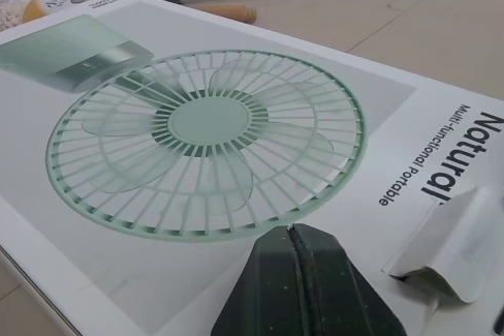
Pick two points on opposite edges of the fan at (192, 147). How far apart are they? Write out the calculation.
True size ~ 11.3 cm
Opposite edges: (47, 160), (364, 132)
Apparent size = sqrt((364 - 47)**2 + (160 - 132)**2) = 318 px
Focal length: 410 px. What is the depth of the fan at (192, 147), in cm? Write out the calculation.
Distance from the camera = focal length * true size / apparent size = 410 * 11.3 / 318 = 14.6 cm
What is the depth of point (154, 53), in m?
0.193
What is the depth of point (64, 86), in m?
0.175
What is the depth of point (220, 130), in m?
0.150
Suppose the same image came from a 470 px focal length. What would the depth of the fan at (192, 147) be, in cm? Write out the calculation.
Distance from the camera = focal length * true size / apparent size = 470 * 11.3 / 318 = 16.7 cm
